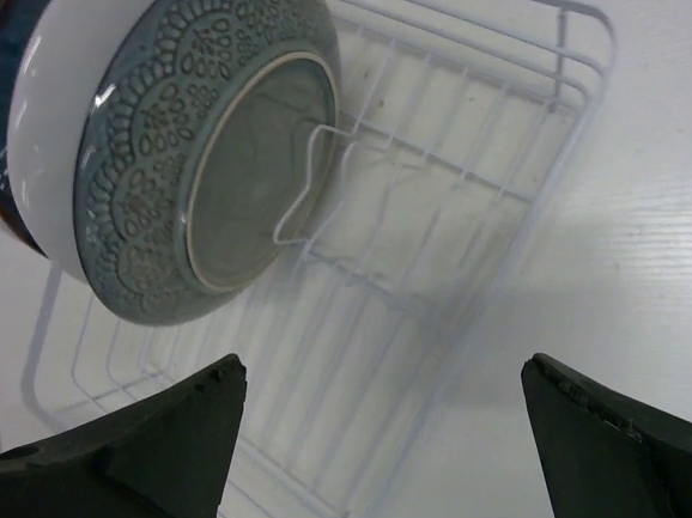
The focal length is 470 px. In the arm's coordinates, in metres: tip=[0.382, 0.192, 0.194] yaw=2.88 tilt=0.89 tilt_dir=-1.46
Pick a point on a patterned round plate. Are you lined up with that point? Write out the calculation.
Patterned round plate: at (217, 90)
Going straight down, the gripper lands at: (503, 312)
Error right in the picture ≈ -0.090 m
Error up in the picture ≈ 0.109 m
Picture right, in the arm's axes = (cos(yaw), sin(yaw)) = (cos(2.88), sin(2.88)) = (-0.966, 0.259)
Picture up, in the arm's axes = (-sin(yaw), cos(yaw)) = (-0.259, -0.966)
Move = error right × picture right + error up × picture up = -0.090 × (-0.966, 0.259) + 0.109 × (-0.259, -0.966) = (0.059, -0.129) m
New position = tip + move = (0.382, 0.192) + (0.059, -0.129) = (0.441, 0.063) m
Length of the move = √(0.059² + (-0.129)²) = 0.142 m
Lined up (within 0.02 m)? 0.142 ≥ 0.02, so no
